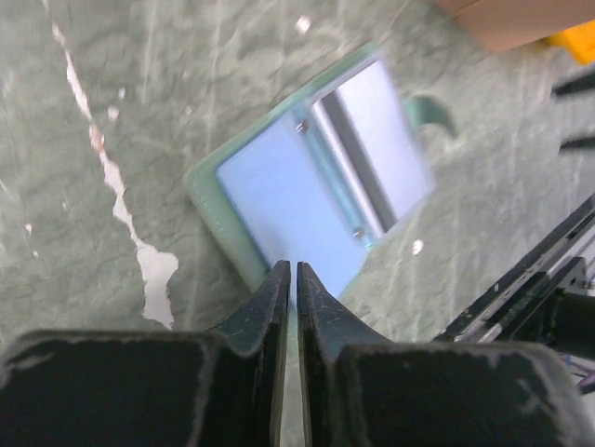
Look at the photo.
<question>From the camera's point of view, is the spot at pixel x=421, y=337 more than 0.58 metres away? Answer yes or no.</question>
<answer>no</answer>
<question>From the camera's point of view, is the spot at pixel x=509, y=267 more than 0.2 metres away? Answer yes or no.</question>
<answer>yes</answer>
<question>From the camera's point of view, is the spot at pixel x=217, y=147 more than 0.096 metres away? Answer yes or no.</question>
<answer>yes</answer>
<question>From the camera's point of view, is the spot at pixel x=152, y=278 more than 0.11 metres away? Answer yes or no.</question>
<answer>yes</answer>
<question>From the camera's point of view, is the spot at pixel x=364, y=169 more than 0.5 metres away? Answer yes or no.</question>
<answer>no</answer>
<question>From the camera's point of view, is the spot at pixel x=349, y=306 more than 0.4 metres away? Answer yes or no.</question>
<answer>no</answer>
